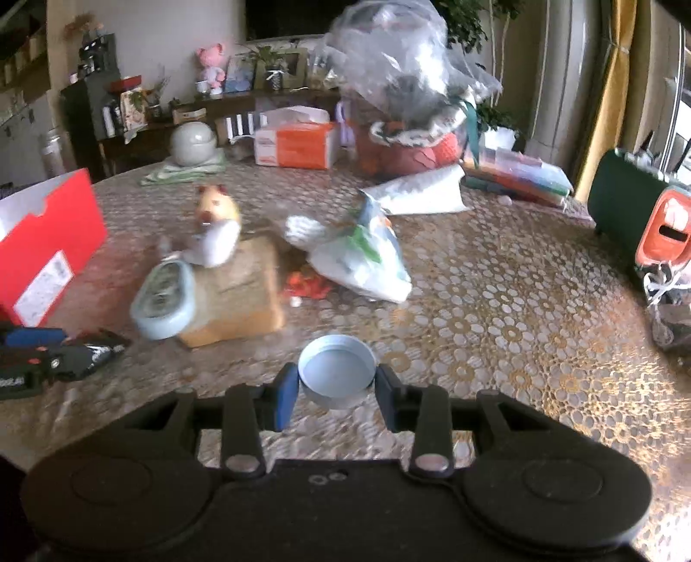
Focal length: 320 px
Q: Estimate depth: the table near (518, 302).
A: That's 10.9 inches.
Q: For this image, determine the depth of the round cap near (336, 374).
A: I'd estimate 5.8 inches.
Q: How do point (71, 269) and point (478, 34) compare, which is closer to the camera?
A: It's point (71, 269).
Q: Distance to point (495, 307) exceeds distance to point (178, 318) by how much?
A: Point (495, 307) sits 2.6 inches further back.
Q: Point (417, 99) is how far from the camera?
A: Maybe 14.8 inches.
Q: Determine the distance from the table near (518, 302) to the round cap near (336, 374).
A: About 8.6 inches, straight-line.
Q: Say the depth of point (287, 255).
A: Maybe 10.9 inches.
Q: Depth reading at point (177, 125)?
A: 65.4 inches.
